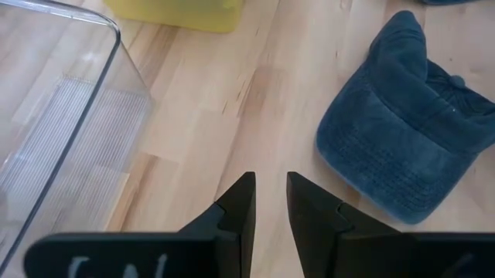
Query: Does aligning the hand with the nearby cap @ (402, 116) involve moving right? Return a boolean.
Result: True
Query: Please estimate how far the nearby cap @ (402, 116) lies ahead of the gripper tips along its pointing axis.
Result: Looks like 12.6 centimeters.
